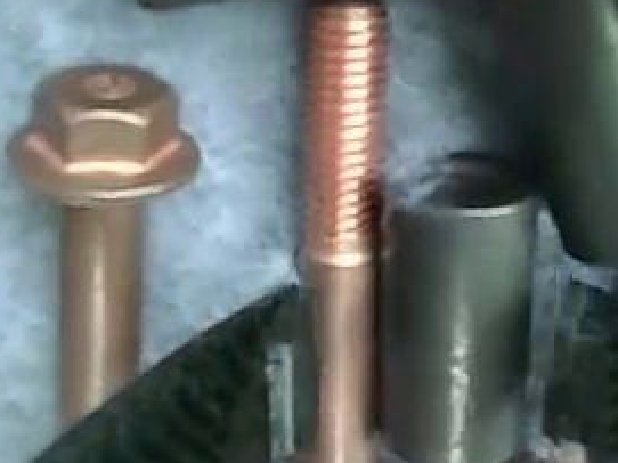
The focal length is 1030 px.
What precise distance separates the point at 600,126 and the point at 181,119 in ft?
0.160

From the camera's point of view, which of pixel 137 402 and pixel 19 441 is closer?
pixel 137 402

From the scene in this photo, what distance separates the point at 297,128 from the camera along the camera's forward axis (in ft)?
0.399

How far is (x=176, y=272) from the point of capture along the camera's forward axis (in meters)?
0.131

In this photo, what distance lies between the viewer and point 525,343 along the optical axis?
11.5 centimetres

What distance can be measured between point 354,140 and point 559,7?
0.028 metres

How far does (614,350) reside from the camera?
107mm

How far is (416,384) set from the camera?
0.113 meters

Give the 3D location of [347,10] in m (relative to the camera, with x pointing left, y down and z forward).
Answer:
(-0.004, -0.024, 0.109)

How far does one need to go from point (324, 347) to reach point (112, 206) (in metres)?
0.028

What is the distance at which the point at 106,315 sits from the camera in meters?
0.123

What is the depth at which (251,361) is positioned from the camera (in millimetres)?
112

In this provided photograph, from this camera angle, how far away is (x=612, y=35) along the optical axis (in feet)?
0.323

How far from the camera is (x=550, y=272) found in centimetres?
12.3

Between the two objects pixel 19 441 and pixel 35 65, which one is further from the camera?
pixel 19 441

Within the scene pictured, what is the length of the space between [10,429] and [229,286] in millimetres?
36

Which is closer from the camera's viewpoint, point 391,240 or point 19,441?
point 391,240

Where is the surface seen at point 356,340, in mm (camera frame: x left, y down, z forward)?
(-5, 12, 118)

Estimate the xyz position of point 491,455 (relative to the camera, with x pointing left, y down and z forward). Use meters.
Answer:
(-0.020, 0.025, 0.116)
